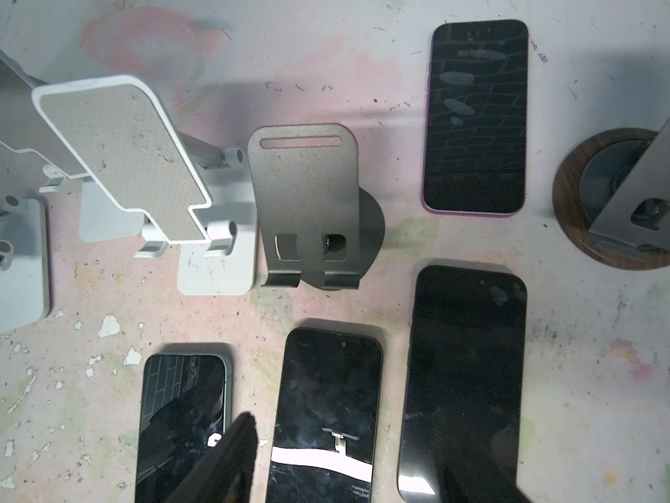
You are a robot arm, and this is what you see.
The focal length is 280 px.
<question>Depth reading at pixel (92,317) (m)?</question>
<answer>0.25 m.</answer>
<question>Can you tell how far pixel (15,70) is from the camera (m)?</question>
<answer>0.17 m.</answer>
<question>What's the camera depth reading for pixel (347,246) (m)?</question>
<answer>0.17 m.</answer>
